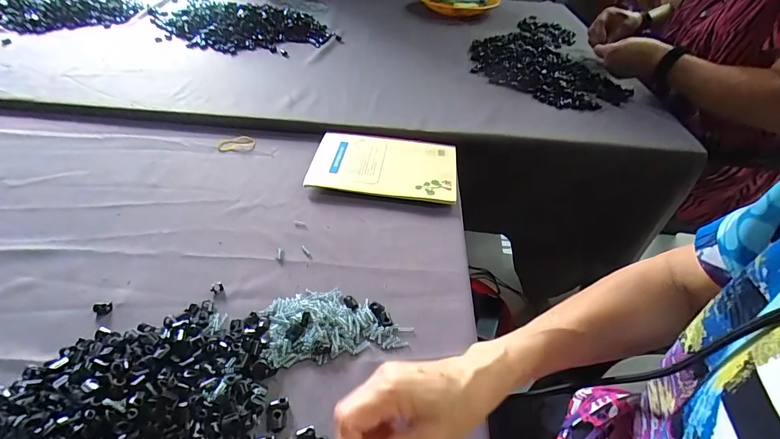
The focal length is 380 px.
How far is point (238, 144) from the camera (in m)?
0.600
